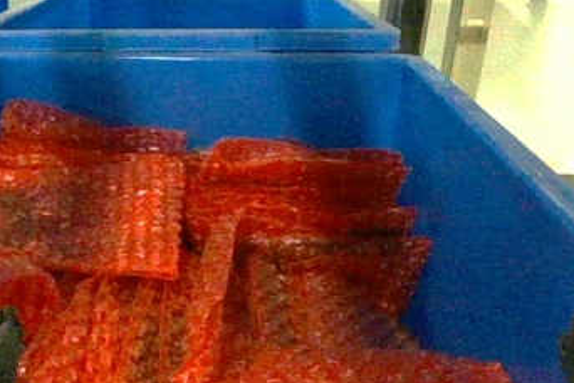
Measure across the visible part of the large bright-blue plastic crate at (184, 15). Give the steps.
Actual size ≈ 34.6 cm
Edges: (2, 15), (373, 15)
Size in pixels = 373 - 2 = 371 px
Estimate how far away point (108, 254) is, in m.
0.37
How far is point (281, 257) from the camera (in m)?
0.41
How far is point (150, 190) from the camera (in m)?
0.42
